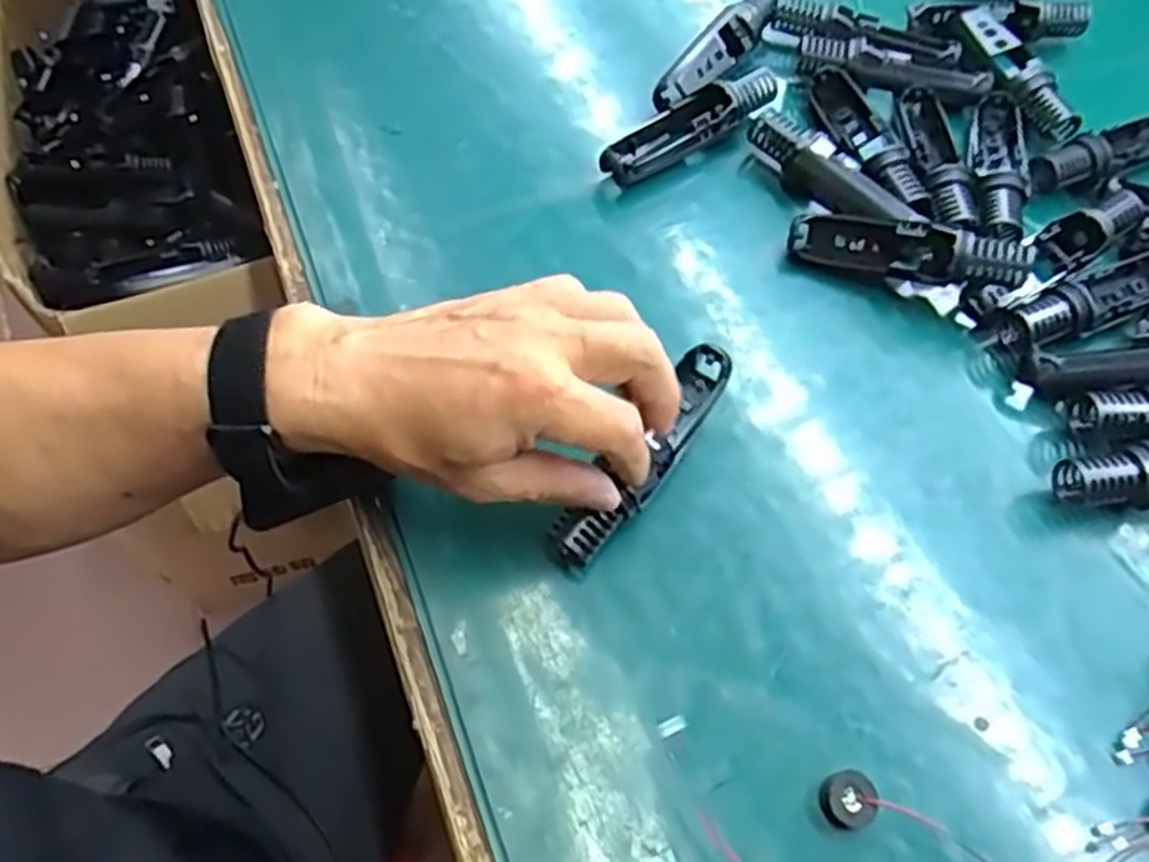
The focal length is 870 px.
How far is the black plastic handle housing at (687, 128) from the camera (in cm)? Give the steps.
Edges: (611, 176), (774, 75)
Physical span: about 11.6 cm
Apparent span = sqrt((774 - 611)^2 + (176 - 75)^2) = 192 px
Distance from the camera = focal length * physical span / apparent span = 870 * 11.6 / 192 = 52.6 cm
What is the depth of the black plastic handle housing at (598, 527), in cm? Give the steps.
Edges: (725, 351), (558, 566)
Physical span: about 12.7 cm
Apparent span = sqrt((725 - 558)^2 + (566 - 351)^2) = 272 px
Distance from the camera = focal length * physical span / apparent span = 870 * 12.7 / 272 = 40.6 cm
